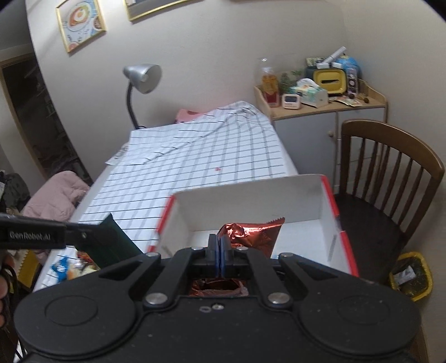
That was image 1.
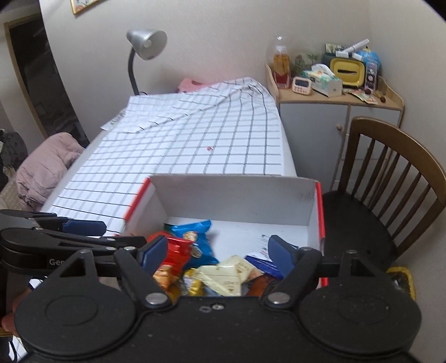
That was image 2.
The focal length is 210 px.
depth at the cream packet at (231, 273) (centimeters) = 25.0
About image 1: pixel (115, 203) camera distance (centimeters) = 62.7
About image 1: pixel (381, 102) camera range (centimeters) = 68.9
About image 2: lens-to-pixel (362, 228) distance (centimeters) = 62.6
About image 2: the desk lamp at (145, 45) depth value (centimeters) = 60.3
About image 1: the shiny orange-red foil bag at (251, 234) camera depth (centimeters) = 14.6
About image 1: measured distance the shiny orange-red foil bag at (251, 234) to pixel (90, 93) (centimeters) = 131.2
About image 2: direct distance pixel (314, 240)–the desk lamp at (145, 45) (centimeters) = 81.2
